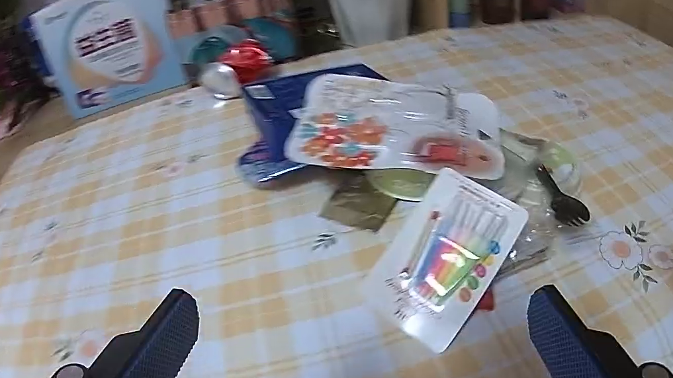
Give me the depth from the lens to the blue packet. Somewhere near 14.2 inches.
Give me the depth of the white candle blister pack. Somewhere near 9.9 inches.
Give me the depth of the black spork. Somewhere near 11.2 inches.
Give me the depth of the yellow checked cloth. Somewhere near 14.5 inches.
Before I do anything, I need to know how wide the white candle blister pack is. Looks like 2.7 inches.
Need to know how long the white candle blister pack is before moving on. Best guess, 4.3 inches.
